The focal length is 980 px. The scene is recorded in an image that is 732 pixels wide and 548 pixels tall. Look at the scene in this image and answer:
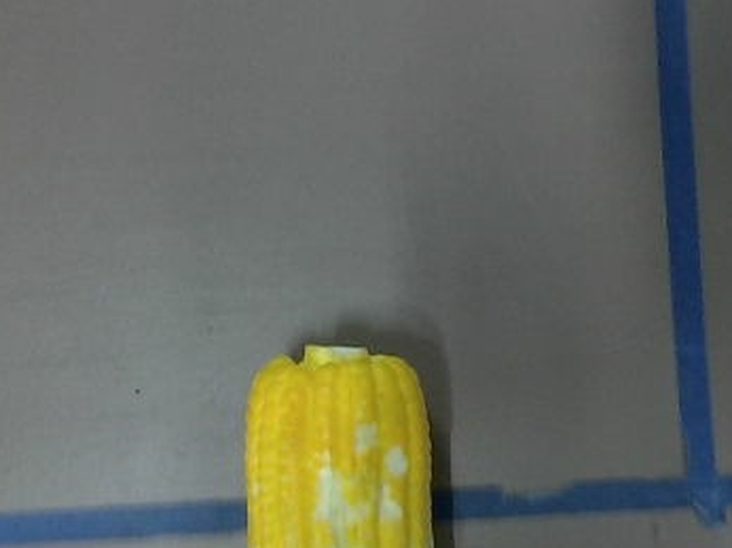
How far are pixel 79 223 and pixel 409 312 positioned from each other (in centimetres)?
10.6

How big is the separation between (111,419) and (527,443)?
129 millimetres

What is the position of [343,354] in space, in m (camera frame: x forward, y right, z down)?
(0.275, -0.006, 0.022)

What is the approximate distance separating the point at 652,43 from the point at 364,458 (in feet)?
0.510

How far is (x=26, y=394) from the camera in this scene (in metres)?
0.314

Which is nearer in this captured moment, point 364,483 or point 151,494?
point 364,483

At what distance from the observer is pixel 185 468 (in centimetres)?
30.9

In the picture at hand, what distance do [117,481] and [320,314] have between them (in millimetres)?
81

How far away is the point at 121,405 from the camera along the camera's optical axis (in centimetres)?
31.1

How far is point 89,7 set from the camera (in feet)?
1.034

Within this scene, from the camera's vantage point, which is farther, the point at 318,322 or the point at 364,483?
the point at 318,322

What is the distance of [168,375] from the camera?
12.21 inches

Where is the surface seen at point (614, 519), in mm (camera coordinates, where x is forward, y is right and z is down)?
(296, 77, 76)

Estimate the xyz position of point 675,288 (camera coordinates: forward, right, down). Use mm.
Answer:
(297, 96, 5)

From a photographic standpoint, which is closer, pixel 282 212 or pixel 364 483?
pixel 364 483

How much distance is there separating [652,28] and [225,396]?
175 millimetres

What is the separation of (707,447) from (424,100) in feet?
0.455

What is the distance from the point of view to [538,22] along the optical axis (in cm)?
30.3

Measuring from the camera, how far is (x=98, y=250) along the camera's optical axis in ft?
1.027

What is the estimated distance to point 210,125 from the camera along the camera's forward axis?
31.1 centimetres

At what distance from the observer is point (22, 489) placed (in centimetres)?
31.3
